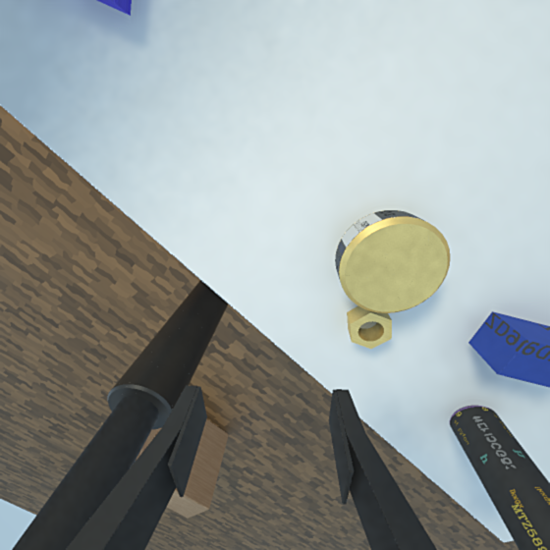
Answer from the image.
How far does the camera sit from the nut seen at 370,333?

Roughly 25.5 cm from the viewpoint.

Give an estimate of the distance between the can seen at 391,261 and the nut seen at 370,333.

I get 9.5 cm.

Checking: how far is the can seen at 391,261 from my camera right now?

Its depth is about 19.2 cm.

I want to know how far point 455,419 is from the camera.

The camera is 29.6 cm from point 455,419.

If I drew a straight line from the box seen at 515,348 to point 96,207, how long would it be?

It comes to 140.7 cm.

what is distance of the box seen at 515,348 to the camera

That's 21.0 cm.

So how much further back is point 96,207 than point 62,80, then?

That's about 92.3 cm.

